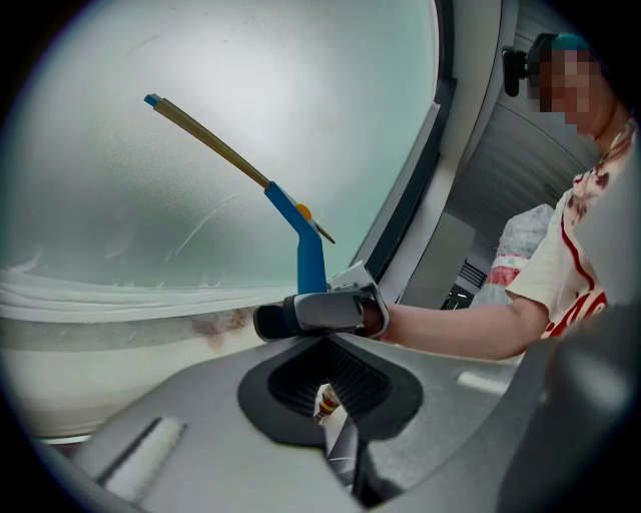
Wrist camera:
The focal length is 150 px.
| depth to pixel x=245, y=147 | 11.8 cm |
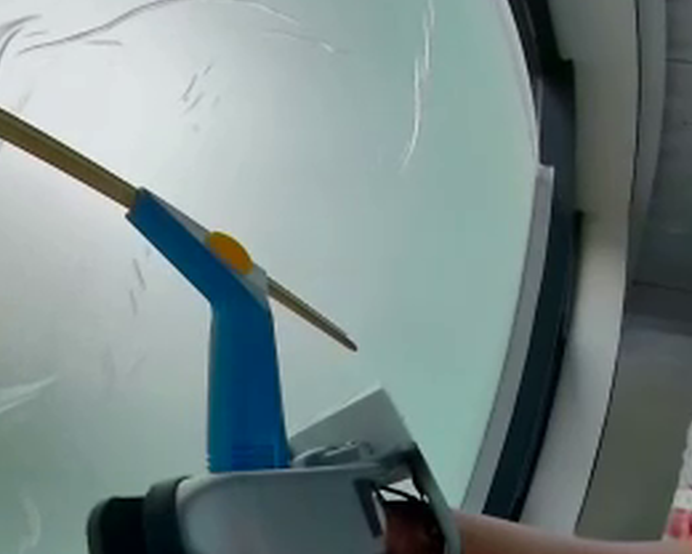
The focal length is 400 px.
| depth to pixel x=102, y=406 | 16.3 cm |
